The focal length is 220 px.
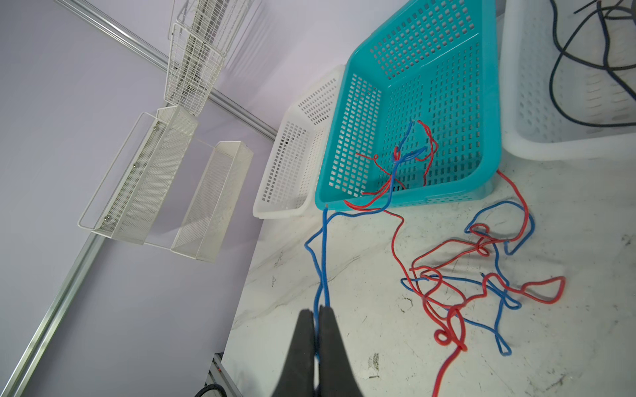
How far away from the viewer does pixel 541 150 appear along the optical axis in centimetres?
17.1

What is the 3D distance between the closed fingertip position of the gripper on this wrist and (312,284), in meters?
0.400

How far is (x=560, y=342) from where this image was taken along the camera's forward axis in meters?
0.197

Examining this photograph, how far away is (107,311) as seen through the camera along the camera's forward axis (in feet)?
1.803

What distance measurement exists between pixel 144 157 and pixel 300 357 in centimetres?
73.2

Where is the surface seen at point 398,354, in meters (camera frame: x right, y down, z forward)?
(0.111, 0.200, 0.293)

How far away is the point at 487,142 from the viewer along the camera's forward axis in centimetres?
19.8

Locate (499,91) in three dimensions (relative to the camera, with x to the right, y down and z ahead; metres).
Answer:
(0.175, -0.089, 0.211)

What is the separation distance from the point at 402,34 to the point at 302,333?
19.87 inches

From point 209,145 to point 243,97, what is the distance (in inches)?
7.55

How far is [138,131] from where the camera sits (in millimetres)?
628

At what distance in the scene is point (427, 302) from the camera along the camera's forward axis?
285mm

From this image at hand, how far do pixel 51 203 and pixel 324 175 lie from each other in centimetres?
64.2

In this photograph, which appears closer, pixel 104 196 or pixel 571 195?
pixel 571 195

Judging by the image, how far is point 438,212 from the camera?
32.2 cm

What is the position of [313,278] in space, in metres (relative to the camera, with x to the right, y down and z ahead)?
(-0.002, 0.171, 0.473)

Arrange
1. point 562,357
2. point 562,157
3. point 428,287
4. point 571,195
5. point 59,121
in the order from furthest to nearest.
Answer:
point 59,121
point 428,287
point 571,195
point 562,357
point 562,157

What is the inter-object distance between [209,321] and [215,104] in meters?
0.666

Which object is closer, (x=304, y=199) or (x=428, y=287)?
(x=428, y=287)

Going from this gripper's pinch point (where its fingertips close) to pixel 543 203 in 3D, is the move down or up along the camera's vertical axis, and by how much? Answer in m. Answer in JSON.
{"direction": "up", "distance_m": 0.039}

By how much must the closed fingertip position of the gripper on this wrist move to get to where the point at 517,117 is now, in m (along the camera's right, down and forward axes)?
(0.184, -0.113, 0.105)

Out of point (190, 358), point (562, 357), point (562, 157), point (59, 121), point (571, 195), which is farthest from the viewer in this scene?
point (190, 358)

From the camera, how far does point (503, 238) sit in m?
0.254

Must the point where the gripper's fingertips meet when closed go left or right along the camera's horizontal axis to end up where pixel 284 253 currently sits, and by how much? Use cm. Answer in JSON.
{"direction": "left", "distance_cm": 7.9}

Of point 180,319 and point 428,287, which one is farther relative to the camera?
point 180,319

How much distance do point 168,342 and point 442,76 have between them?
2.908 ft

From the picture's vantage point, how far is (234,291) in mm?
739
